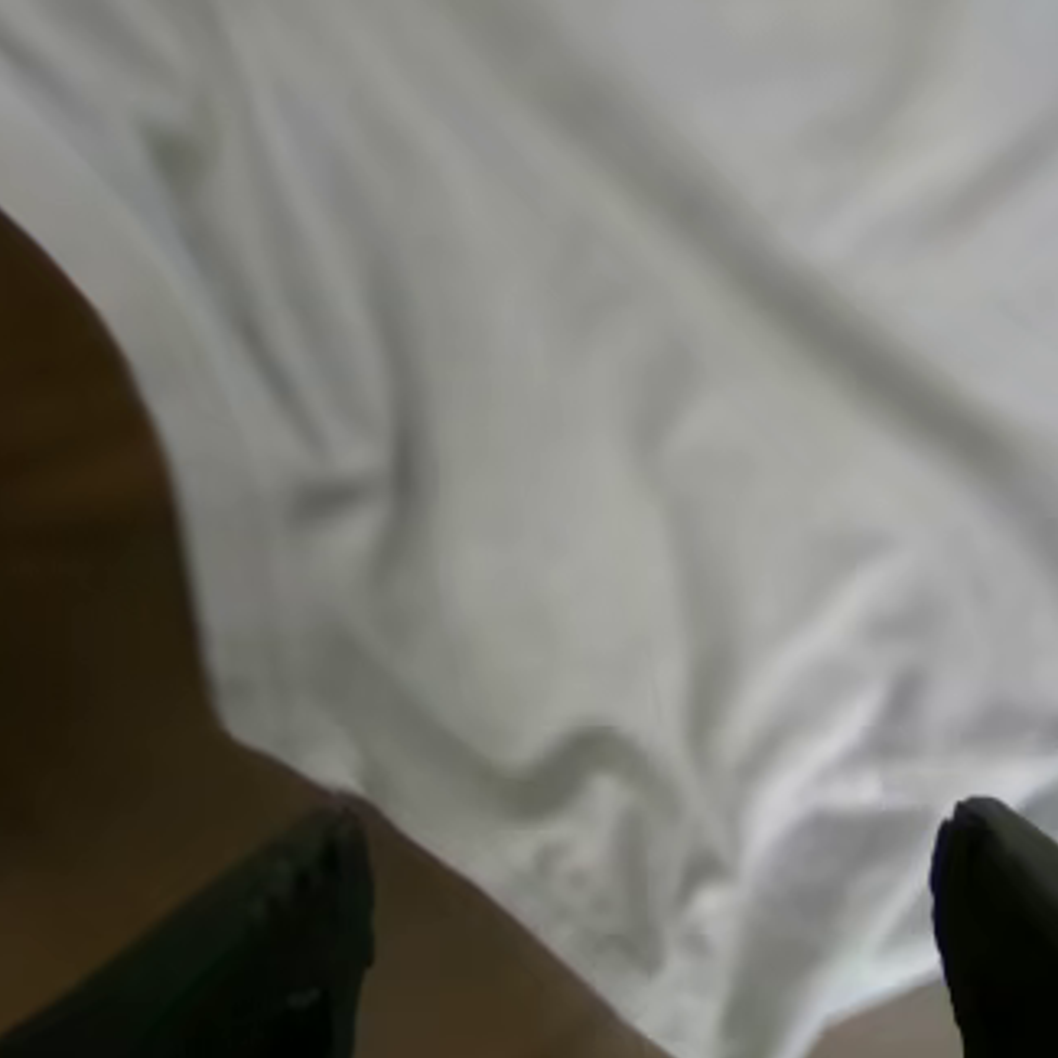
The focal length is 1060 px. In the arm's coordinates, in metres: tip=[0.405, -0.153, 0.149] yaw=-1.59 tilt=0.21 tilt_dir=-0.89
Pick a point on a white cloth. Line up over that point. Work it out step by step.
White cloth: at (890, 330)
Spot straight below the gripper: (540, 415)
Error right in the image ≈ 0.082 m
Error up in the image ≈ 0.019 m
Image right, in the arm's axes = (cos(yaw), sin(yaw)) = (cos(-1.59), sin(-1.59)) = (-0.019, -1.000)
Image up, in the arm's axes = (-sin(yaw), cos(yaw)) = (1.000, -0.019)
Move = error right * image right + error up * image up = 0.082 * (-0.019, -1.000) + 0.019 * (1.000, -0.019) = (0.017, -0.082) m
Target = tip + move = (0.405, -0.153) + (0.017, -0.082) = (0.422, -0.235) m
Distance to move = sqrt(0.017^2 + (-0.082)^2) = 0.084 m
Already lined up (within 0.02 m)? 0.084 >= 0.02, so no
